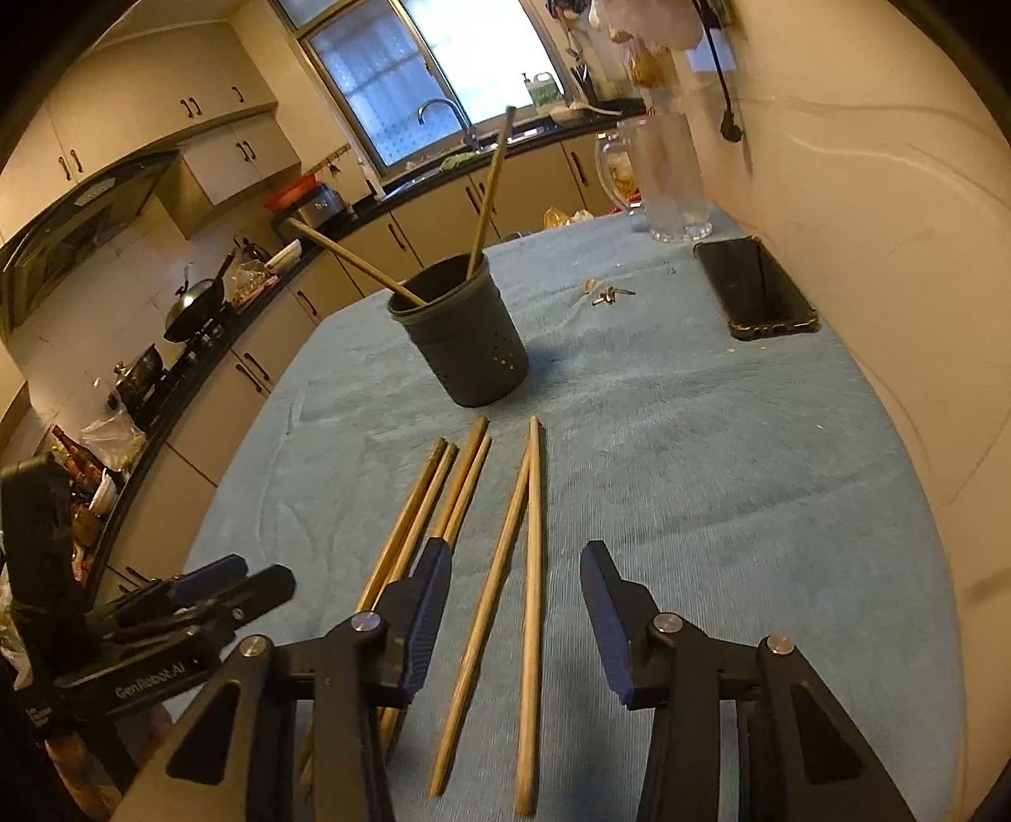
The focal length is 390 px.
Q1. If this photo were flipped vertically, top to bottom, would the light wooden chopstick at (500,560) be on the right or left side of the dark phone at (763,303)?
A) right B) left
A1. B) left

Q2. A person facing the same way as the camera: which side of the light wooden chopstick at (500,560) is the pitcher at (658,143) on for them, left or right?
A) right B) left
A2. A) right

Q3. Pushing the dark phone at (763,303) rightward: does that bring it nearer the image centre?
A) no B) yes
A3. A) no

